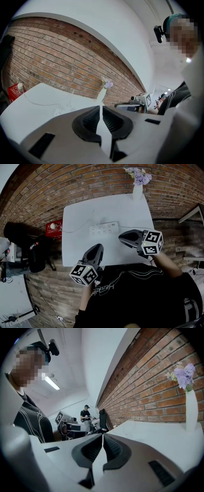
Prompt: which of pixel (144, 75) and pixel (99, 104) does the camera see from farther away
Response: Pixel (144, 75).

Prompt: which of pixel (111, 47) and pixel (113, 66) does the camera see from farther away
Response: Pixel (113, 66).

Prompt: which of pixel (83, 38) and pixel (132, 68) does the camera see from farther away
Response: Pixel (132, 68).

